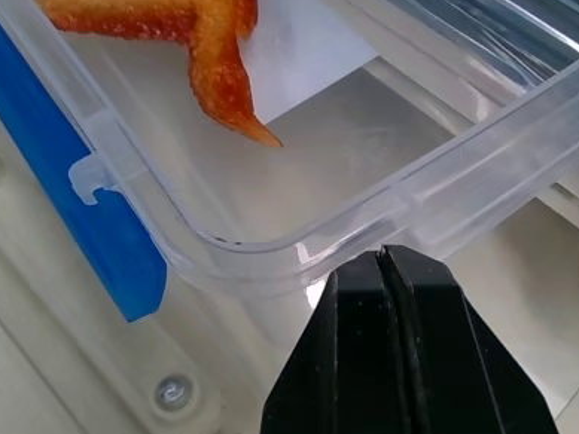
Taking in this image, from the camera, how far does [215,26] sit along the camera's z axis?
0.18 m

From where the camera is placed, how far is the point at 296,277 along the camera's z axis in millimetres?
101

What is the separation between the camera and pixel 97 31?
0.620 ft

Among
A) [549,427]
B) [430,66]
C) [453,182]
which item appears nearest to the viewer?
[549,427]

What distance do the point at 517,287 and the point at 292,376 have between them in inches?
6.06

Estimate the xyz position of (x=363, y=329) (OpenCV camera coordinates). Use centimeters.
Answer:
(0.9, 1.3, 6.9)

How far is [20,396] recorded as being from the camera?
8.06 inches

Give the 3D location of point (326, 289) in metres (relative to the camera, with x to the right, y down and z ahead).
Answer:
(0.005, 0.010, 0.079)

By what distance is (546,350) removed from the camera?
7.45 inches

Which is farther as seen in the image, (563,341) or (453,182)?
(563,341)

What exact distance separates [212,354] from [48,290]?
0.217 ft

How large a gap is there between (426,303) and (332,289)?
13 millimetres

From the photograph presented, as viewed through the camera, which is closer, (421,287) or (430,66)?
(421,287)

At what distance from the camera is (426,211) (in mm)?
106

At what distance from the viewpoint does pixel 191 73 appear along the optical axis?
18.2 cm

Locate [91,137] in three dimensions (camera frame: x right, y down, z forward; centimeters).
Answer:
(-3.6, -1.5, 11.3)

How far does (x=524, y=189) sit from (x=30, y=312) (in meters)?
0.18

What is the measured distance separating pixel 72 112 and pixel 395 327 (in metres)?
0.08

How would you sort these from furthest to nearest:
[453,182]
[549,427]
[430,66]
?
[430,66], [453,182], [549,427]

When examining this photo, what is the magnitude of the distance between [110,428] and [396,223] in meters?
0.14

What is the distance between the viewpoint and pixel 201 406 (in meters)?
0.19

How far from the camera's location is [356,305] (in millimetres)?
73

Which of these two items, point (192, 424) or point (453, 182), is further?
point (192, 424)
